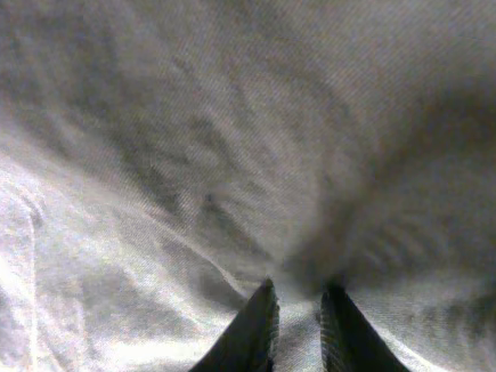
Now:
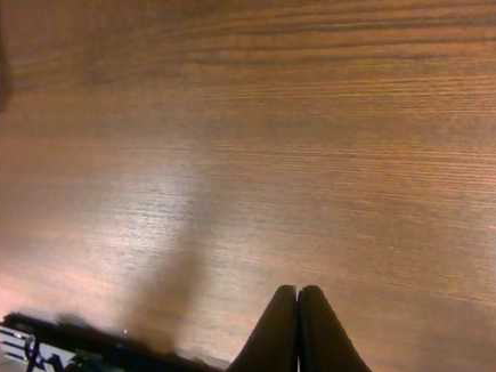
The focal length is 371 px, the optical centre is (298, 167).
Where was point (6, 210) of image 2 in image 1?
out of view
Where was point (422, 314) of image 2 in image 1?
out of view
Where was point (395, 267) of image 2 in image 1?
out of view
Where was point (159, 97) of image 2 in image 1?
out of view
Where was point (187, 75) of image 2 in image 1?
out of view
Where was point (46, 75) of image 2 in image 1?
out of view
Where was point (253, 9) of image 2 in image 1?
out of view
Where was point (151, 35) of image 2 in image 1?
out of view
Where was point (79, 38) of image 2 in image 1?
out of view
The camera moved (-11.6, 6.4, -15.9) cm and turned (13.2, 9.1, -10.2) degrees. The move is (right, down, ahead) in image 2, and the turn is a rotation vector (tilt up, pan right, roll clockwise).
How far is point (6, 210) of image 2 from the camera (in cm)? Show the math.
Same point in image 1: out of view, so can't triangulate
Depth ≈ 46.2 cm
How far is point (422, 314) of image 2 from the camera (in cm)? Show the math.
Same point in image 1: out of view, so can't triangulate
Depth ≈ 28.9 cm
